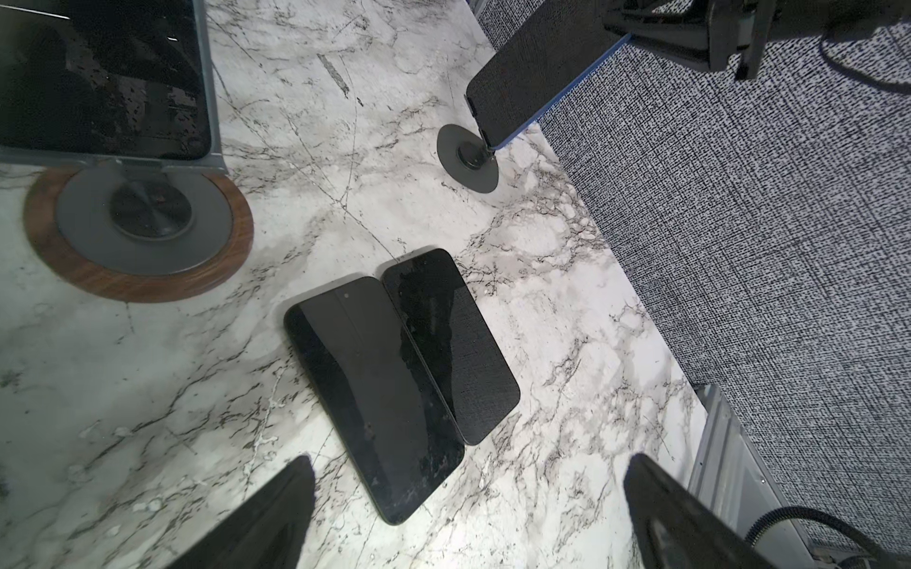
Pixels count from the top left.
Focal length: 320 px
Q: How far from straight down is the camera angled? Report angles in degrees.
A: roughly 39°
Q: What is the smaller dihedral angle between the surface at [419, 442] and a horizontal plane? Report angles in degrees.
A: roughly 2°
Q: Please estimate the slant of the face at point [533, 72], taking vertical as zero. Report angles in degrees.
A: roughly 13°
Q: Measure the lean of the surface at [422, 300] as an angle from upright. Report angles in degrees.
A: roughly 88°
